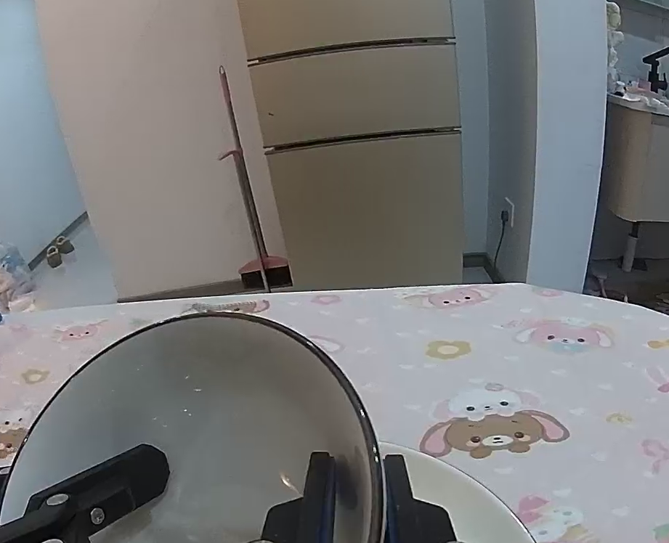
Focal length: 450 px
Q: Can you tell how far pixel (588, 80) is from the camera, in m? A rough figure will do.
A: 1.07
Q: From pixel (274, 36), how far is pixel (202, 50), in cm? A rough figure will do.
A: 58
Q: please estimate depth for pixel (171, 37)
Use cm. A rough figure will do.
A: 141
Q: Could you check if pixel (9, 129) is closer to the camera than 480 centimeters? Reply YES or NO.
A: YES
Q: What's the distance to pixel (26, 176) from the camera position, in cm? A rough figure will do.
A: 273
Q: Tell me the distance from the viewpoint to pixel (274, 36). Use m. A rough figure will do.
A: 1.00
